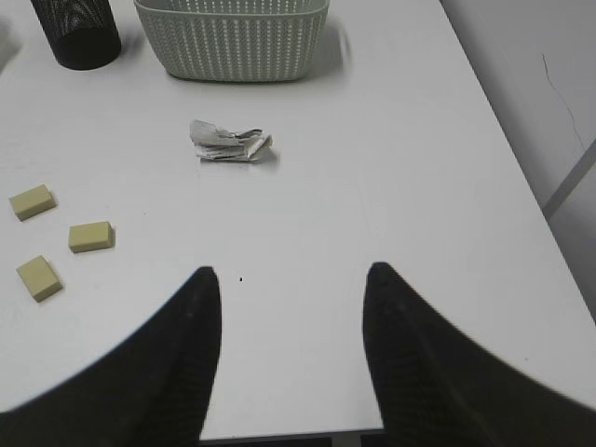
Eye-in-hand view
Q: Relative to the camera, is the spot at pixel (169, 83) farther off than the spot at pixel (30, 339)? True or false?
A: True
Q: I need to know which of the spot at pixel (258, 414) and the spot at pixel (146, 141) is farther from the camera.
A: The more distant is the spot at pixel (146, 141).
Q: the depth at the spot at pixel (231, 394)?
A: It's about 313 millimeters away.
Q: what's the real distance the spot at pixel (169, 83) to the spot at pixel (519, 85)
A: 381 millimeters or so.
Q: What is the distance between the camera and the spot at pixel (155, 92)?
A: That's 501 millimeters.
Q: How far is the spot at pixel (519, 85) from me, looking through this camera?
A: Maybe 494 millimeters.
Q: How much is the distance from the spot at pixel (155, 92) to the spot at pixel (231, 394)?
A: ~334 millimeters
